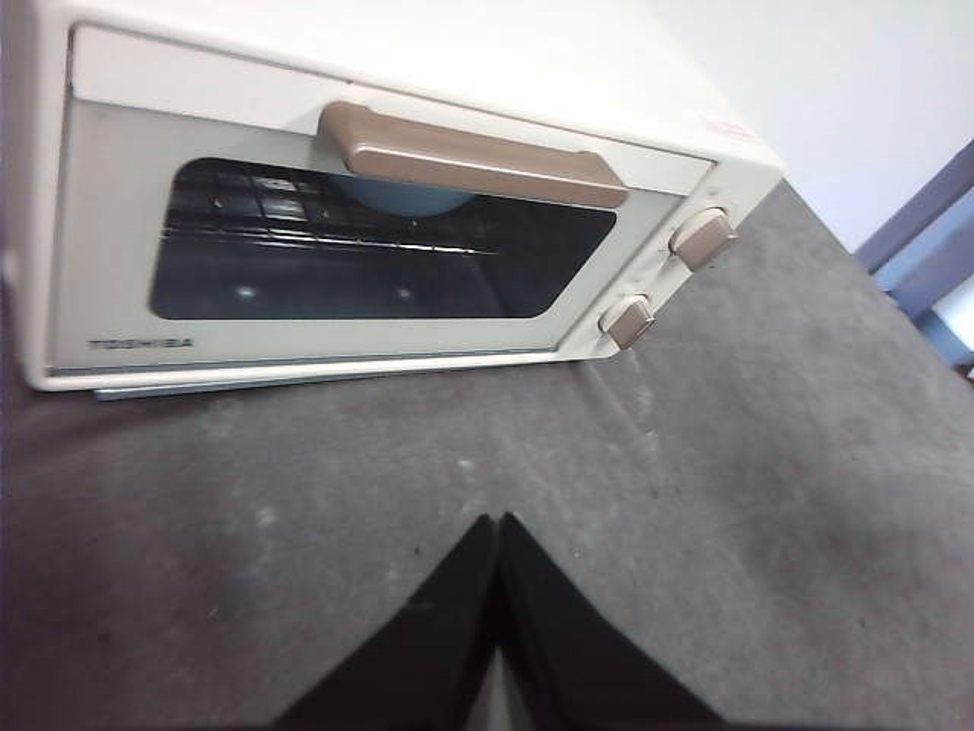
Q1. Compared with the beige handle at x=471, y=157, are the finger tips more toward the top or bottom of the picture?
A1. Bottom

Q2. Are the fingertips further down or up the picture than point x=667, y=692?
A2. Up

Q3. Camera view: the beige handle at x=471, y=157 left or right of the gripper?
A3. Left

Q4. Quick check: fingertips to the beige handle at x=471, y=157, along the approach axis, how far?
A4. 16.5 centimetres

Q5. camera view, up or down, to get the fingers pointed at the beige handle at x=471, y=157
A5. Up

